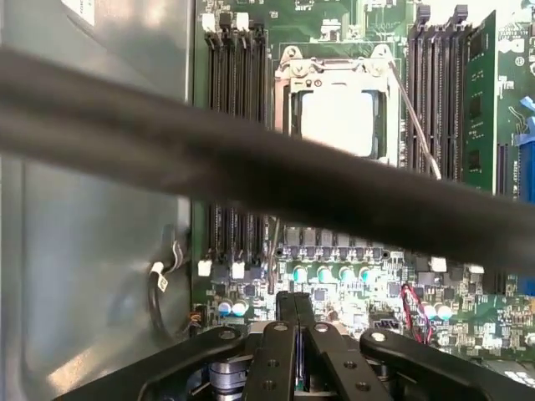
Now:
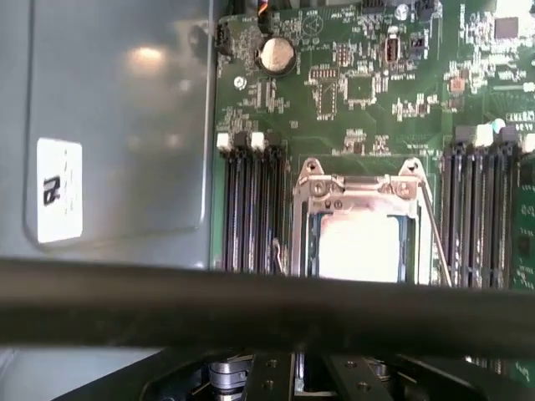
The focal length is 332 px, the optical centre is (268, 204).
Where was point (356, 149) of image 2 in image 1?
[332, 36]
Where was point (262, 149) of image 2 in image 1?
[246, 29]
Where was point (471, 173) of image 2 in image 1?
[431, 53]
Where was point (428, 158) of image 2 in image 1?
[394, 44]
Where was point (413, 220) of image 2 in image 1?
[383, 94]
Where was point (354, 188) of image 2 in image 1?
[332, 68]
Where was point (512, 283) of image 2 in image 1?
[465, 144]
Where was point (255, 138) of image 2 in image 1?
[240, 18]
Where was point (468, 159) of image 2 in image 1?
[428, 40]
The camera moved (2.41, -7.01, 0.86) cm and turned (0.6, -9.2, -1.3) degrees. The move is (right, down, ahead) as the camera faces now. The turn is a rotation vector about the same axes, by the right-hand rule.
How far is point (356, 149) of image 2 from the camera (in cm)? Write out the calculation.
Same point in image 1: (332, 36)
Lens distortion: small
Corrected for the turn = (332, 36) rotated by (-0.6, 9.2, 1.3) degrees = (393, 35)
Disparity in y = 35 - 149 = -114 px
Pixels from centre = 35 - 204 = -169 px
Depth = (focal length × move down - pixels from centre × move ahead) / disparity = (332 × (-7.01) - (-169) × 0.86) / (-114) = (-2327.32 - (-145.34)) / (-114) = -2181.98 / (-114) = 19.1 cm
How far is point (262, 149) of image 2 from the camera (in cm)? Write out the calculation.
Same point in image 1: (246, 29)
Lens distortion: small
Corrected for the turn = (246, 29) rotated by (-0.6, 9.2, 1.3) degrees = (303, 33)
Disparity in y = 33 - 149 = -116 px
Pixels from centre = 33 - 204 = -171 px
Depth = (focal length × move down - pixels from centre × move ahead) / disparity = (332 × (-7.01) - (-171) × 0.86) / (-116) = (-2327.32 - (-147.06)) / (-116) = -2180.26 / (-116) = 18.8 cm
